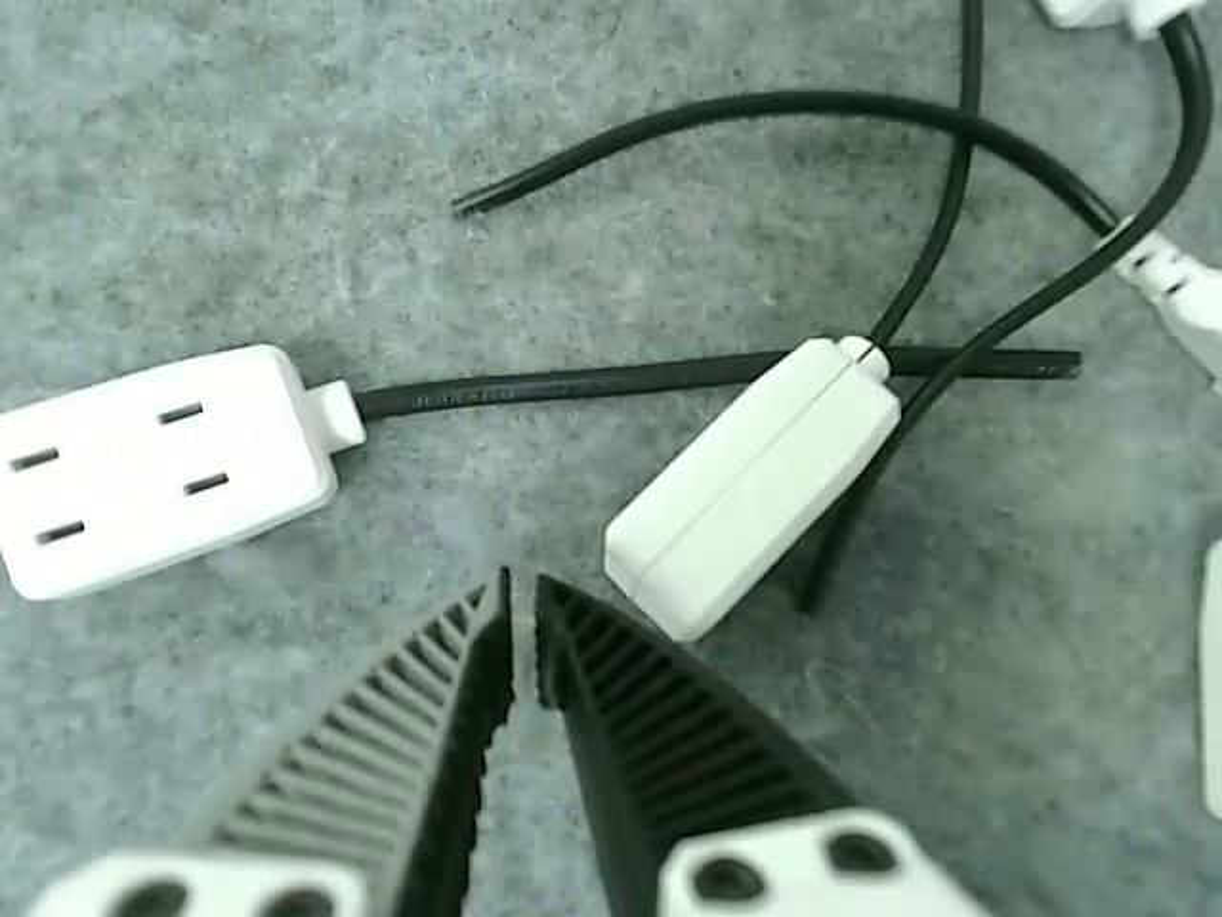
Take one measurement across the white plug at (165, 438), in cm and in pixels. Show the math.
Actual span ≈ 3.0 cm
Opposite edges: (145, 372), (201, 553)
Apparent span = √((201 − 145)² + (553 − 372)²) = 189 px
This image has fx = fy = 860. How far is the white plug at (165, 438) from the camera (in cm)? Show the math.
Distance from the camera = focal length × actual span ÷ apparent span = 860 × 3.0 ÷ 189 = 13.7 cm
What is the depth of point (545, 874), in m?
0.149
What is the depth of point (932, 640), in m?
0.153
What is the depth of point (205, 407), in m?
0.138
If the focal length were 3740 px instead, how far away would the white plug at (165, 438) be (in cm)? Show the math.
Distance from the camera = focal length × actual span ÷ apparent span = 3740 × 3.0 ÷ 189 = 59.4 cm
